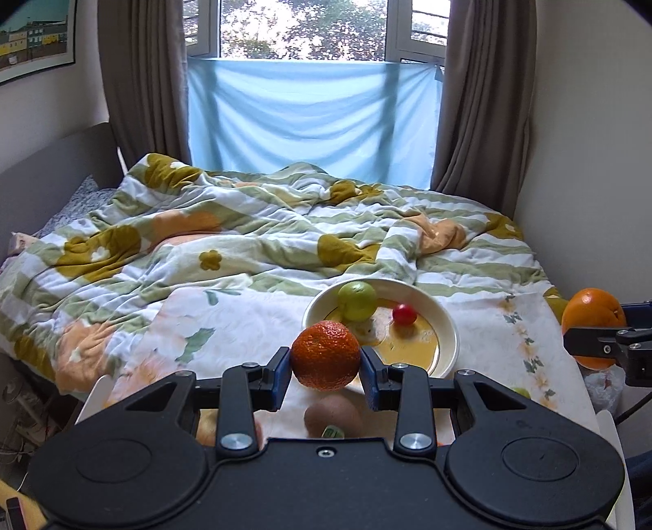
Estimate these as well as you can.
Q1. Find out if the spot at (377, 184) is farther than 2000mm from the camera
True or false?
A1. false

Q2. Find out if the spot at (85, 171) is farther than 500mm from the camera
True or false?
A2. true

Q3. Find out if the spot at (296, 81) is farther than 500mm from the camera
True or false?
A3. true

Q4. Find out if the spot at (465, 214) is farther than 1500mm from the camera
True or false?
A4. false

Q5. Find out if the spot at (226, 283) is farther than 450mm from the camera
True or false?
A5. true

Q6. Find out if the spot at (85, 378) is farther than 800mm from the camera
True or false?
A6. false

